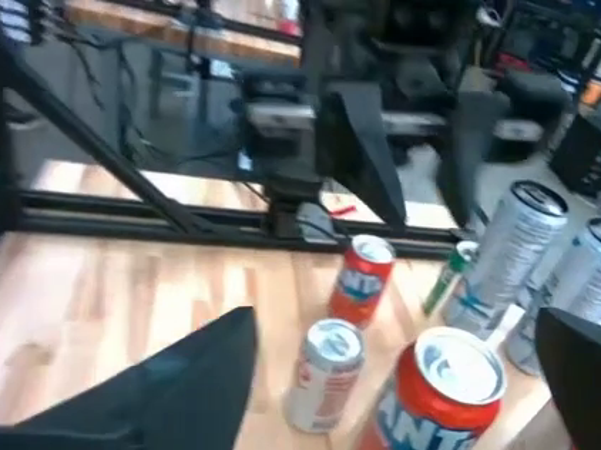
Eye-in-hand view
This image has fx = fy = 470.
Q1. Someone sharing the camera's viewpoint is told to glance toward the red can at <439, 403>. With 12 o'clock straight ahead, should they glance nearer 3 o'clock or 9 o'clock?
[1] 3 o'clock
[2] 9 o'clock
A1. [1] 3 o'clock

Q2. If someone denied that the silver Diet Coke can at <331, 358> is nearer the camera than the red can at <439, 403>, would they be wrong or right?
[1] wrong
[2] right
A2. [2] right

Q3. Would the silver Diet Coke can at <331, 358> need a longer hook than the red can at <439, 403> to pull it in to the camera?
[1] yes
[2] no
A3. [1] yes

Q4. Which way does the red can at <439, 403> slide in the picture if it's pulled toward the silver Diet Coke can at <331, 358>, left or right?
[1] right
[2] left
A4. [2] left

